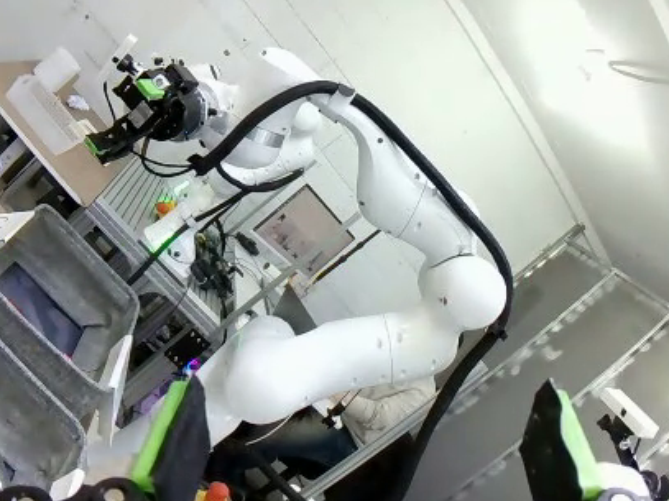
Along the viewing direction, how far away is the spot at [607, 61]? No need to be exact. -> ~2.7 metres
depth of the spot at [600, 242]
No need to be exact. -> ~3.9 metres
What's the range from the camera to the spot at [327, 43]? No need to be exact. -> ~3.4 metres
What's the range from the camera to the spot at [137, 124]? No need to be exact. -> ~0.7 metres
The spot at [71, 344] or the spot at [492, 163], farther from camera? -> the spot at [492, 163]
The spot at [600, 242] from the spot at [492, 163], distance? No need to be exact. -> ~1.0 metres
